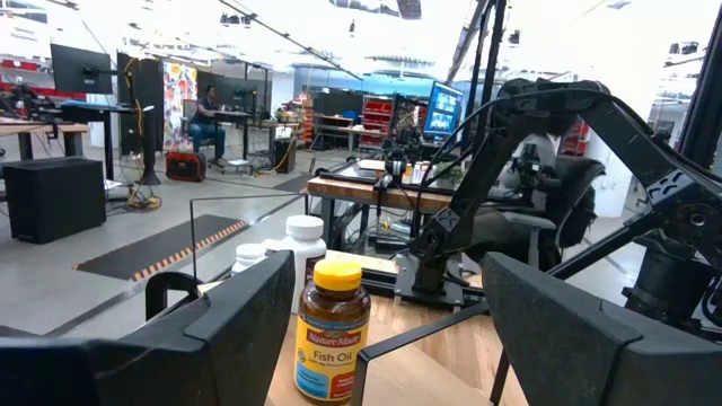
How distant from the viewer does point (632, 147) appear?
0.46 meters

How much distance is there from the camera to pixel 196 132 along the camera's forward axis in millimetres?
5200

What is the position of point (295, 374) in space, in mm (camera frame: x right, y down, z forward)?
(-71, 176, 377)

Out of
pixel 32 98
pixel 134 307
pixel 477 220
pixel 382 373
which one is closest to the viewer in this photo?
pixel 382 373

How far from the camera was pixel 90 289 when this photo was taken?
2.14 metres

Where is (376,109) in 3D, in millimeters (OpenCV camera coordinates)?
(183, -1376, 5250)

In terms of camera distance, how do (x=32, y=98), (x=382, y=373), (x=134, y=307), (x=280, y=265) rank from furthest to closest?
(x=32, y=98)
(x=134, y=307)
(x=382, y=373)
(x=280, y=265)

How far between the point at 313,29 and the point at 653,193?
213.57 inches

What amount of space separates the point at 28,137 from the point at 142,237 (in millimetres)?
1253

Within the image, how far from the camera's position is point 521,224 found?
62.6 centimetres

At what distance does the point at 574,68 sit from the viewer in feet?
14.34

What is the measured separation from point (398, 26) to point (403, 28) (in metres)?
0.07

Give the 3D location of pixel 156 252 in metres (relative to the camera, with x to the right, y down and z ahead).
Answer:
(-1.562, 0.350, 2.733)

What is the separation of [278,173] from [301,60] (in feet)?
5.62

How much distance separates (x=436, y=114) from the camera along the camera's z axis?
2715mm

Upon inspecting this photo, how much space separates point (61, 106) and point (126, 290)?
86.19 inches

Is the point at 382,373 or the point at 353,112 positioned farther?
the point at 353,112

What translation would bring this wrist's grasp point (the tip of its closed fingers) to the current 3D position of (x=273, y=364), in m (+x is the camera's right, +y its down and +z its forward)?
(-0.032, 0.020, -0.021)

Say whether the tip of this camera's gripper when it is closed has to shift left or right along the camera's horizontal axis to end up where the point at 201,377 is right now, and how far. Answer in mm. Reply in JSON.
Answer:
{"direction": "left", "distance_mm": 35}

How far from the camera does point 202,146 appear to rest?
5.34 meters

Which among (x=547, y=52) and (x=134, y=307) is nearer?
(x=134, y=307)

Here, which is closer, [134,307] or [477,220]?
[477,220]

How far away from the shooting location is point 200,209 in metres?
3.83

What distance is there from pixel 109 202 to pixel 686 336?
435.3cm

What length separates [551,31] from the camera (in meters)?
4.54

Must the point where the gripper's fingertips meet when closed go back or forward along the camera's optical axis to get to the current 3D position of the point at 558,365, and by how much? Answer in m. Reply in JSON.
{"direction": "back", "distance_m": 0.036}

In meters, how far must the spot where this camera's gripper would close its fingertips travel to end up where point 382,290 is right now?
0.60
